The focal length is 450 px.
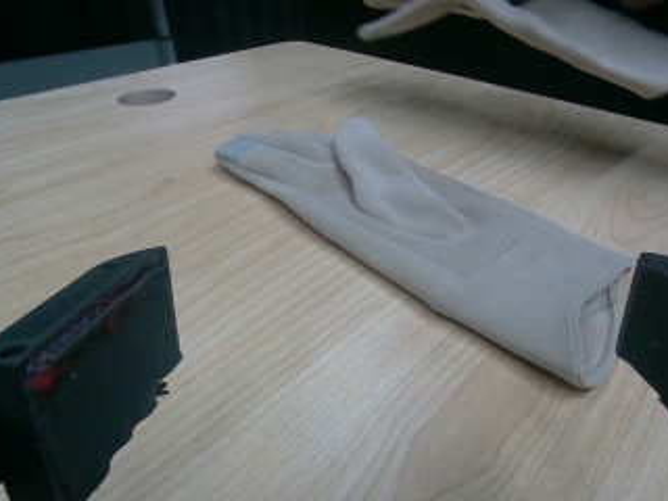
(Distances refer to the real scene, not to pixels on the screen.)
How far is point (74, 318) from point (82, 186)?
24.4cm

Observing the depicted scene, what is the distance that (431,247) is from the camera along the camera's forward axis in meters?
0.220

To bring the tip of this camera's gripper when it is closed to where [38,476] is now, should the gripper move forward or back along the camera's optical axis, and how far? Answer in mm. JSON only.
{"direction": "back", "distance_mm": 53}

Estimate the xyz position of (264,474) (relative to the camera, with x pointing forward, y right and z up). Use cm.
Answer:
(13.1, -2.0, -6.5)

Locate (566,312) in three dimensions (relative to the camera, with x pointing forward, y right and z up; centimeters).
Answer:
(18.2, 9.6, -2.5)

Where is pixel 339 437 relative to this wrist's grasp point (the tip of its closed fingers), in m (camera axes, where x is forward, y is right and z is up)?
(0.028, -0.014, -0.051)

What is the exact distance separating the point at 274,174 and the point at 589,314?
0.182m

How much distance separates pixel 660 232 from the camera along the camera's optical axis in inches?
8.95

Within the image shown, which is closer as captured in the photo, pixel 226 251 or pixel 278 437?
pixel 278 437

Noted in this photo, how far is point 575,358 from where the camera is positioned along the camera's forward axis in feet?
0.529

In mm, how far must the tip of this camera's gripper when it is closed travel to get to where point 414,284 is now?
87

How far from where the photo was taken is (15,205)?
0.258m

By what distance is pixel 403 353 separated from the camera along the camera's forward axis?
0.166 meters

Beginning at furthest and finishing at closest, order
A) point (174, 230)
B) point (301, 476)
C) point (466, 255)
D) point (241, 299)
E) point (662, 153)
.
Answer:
point (662, 153) → point (174, 230) → point (466, 255) → point (241, 299) → point (301, 476)

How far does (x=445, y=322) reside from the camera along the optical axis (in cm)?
18.0

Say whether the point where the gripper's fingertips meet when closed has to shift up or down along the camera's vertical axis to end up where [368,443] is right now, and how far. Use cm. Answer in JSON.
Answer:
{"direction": "down", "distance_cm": 5.3}

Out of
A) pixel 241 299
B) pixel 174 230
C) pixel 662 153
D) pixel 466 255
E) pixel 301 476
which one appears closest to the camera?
pixel 301 476

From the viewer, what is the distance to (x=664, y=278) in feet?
0.247

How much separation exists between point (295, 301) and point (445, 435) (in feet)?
0.265

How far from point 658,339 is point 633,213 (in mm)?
201

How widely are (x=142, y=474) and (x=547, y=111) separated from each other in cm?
37.8

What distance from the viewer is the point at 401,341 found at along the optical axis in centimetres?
17.2

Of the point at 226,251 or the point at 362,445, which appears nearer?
the point at 362,445

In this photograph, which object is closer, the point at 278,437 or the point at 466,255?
the point at 278,437

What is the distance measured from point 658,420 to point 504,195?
149mm

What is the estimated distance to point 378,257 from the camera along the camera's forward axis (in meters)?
0.212

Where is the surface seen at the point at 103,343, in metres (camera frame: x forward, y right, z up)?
(0.069, -0.035, -0.014)
